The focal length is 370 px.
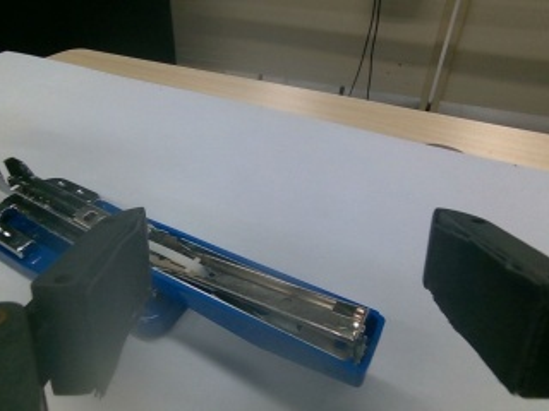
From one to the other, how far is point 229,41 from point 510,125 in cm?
104.3

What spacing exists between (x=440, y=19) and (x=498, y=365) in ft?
4.365

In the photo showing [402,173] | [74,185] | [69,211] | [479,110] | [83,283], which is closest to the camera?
[83,283]

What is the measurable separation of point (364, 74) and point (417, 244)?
1.244 m

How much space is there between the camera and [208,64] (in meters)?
1.539

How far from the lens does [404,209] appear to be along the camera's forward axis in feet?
0.739

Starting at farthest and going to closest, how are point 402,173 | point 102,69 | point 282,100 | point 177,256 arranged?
point 102,69 > point 282,100 > point 402,173 > point 177,256

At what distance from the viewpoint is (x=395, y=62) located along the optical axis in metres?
1.283

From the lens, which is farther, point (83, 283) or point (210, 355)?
point (210, 355)

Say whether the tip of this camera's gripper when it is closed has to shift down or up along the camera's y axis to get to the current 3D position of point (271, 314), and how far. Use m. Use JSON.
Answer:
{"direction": "down", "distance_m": 0.031}

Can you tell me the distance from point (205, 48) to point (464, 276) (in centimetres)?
159.9

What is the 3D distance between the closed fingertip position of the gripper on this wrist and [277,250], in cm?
8.9

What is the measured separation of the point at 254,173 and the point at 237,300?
0.131 meters

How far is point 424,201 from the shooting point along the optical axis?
23.1 centimetres

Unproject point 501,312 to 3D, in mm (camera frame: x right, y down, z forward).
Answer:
(43, 20, 73)

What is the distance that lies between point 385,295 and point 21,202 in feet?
0.626

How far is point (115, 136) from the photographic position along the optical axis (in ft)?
0.970

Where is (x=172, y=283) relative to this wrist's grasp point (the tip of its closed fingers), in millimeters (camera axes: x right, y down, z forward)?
(-43, 24, 32)

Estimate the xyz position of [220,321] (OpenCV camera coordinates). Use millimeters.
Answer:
(-21, 44, 142)

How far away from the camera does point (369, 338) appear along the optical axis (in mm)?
123

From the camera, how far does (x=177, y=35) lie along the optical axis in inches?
59.64

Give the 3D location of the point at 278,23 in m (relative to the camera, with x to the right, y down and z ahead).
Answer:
(0.014, -0.655, 1.334)

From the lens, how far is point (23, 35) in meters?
0.786

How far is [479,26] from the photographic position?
1.144 m

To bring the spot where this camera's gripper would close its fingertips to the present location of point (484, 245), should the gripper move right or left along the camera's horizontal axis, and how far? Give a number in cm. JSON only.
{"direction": "right", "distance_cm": 4.0}

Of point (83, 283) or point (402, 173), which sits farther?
point (402, 173)

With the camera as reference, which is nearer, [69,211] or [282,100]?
[69,211]
